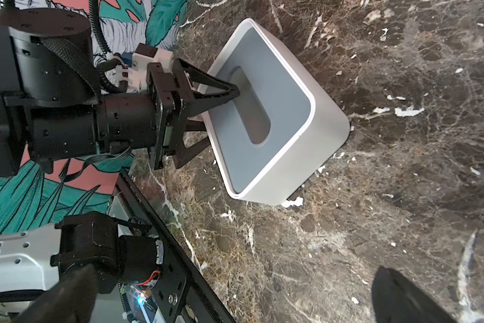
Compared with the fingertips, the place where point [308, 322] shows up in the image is lower.
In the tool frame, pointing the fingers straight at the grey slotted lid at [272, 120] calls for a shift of 37 mm to the right and 28 mm down.
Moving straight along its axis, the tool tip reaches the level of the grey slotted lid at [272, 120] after 172 mm.
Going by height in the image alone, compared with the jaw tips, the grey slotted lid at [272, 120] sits higher.
